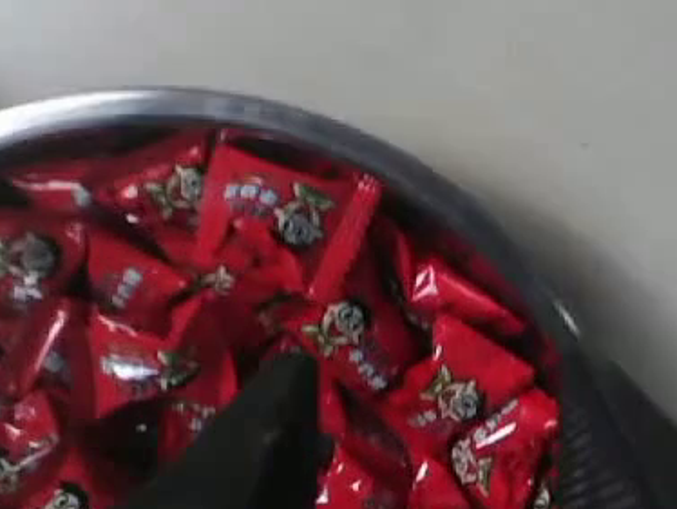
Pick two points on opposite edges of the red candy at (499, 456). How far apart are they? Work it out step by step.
Actual span ≈ 2.0 cm
Opposite edges: (456, 440), (535, 469)
Span in pixels = sqrt((535 - 456)^2 + (469 - 440)^2) = 84 px
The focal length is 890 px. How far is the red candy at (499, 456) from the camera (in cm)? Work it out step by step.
Distance = focal length * actual span / span in pixels = 890 * 2.0 / 84 = 21.2 cm
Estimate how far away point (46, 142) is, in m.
0.21
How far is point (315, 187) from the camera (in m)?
0.20
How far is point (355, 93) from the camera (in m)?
0.24
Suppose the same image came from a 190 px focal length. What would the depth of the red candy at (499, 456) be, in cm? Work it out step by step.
Distance = focal length * actual span / span in pixels = 190 * 2.0 / 84 = 4.5 cm
